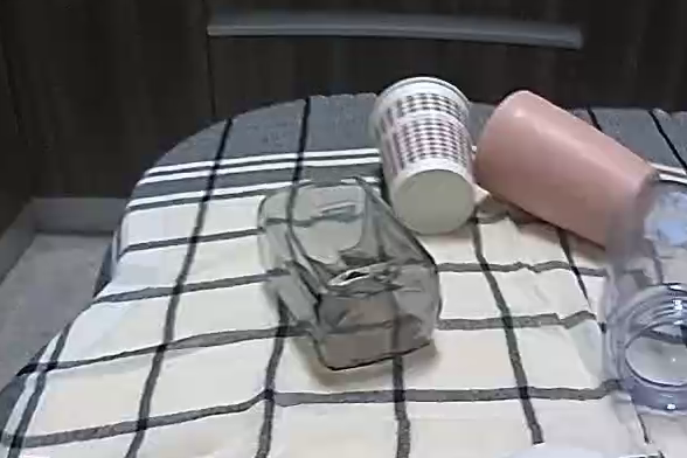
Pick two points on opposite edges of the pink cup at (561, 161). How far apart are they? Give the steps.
Physical span ≈ 6.8 cm
Edges: (531, 214), (584, 121)
Span in the image = √((584 - 531)² + (214 - 121)²) = 107 px
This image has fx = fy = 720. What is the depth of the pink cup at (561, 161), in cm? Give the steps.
Depth = focal length · physical span / span in the image = 720 · 6.8 / 107 = 45.8 cm
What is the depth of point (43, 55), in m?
1.147
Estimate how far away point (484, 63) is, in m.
1.079
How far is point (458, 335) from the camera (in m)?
0.370
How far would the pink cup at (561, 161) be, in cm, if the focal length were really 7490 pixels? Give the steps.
Depth = focal length · physical span / span in the image = 7490 · 6.8 / 107 = 476.0 cm
